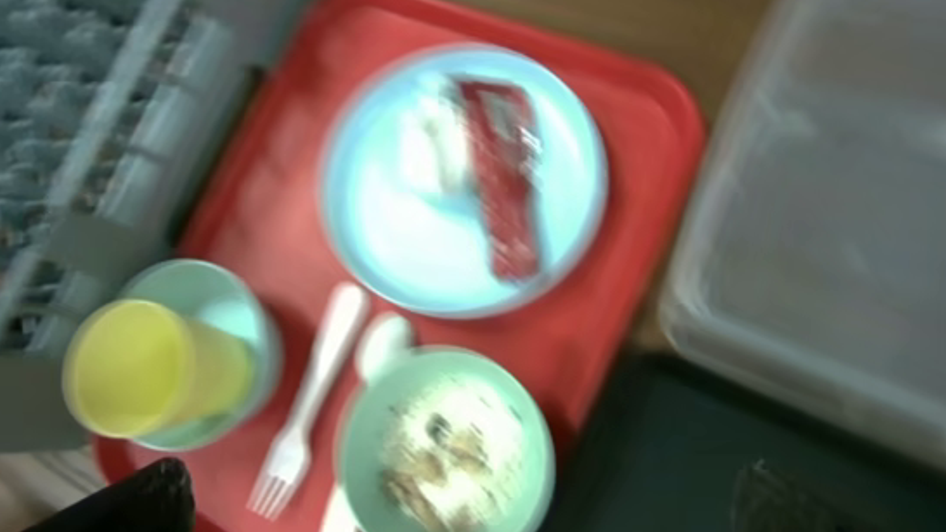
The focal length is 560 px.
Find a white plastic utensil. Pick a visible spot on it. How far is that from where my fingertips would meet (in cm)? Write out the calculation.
Where the fingertips would meet: at (459, 487), depth ≈ 9.5 cm
White plastic utensil: at (349, 305), depth ≈ 37.6 cm
Ahead = object depth - fingertip depth = 37.6 - 9.5 = 28.1 cm
Right of the fingertips ≈ -7.4 cm
Down from the fingertips ≈ -1.8 cm
Distance = √(ahead² + right² + down²) = √(28.1² + (-7.4)² + (-1.8)²) = 29.1 cm
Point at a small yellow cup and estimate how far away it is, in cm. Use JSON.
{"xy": [156, 368], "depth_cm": 33.4}
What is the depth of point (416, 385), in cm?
33.8
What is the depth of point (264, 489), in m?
0.367
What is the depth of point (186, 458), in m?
0.384
